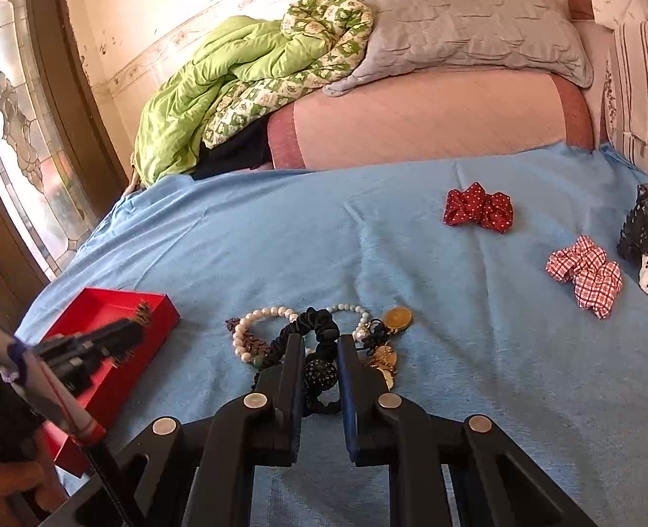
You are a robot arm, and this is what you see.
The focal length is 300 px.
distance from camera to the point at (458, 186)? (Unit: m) About 0.417 m
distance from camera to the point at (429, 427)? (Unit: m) About 0.066 m
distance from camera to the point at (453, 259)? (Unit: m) About 0.295 m
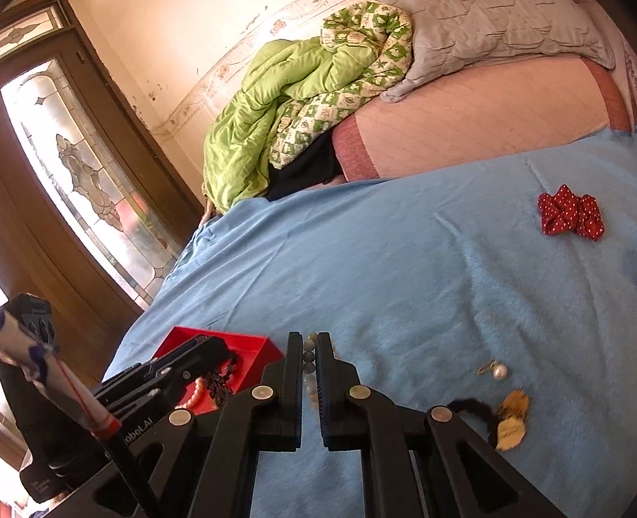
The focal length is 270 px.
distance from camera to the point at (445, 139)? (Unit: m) About 0.468 m
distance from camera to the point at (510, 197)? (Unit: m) About 0.303 m
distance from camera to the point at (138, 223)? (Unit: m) About 0.980 m
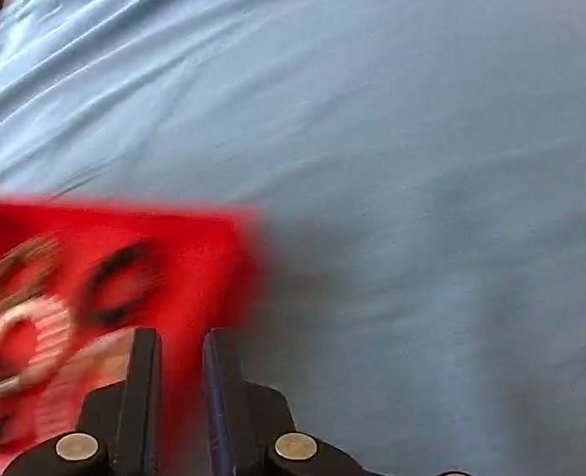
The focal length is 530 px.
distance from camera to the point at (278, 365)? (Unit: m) About 0.237 m
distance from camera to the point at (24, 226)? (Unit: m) About 0.360 m
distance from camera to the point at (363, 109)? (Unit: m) About 0.325 m
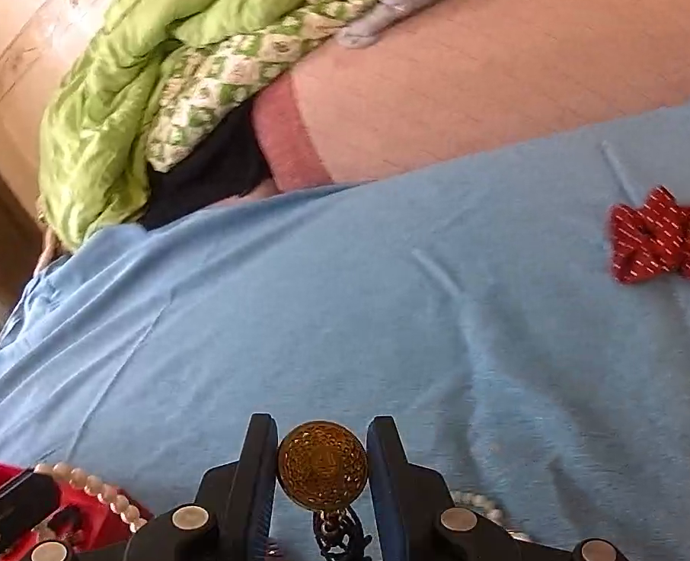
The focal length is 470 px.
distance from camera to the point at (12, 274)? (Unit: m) About 1.036 m
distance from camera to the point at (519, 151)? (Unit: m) About 0.461 m
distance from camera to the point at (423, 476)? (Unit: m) About 0.093 m
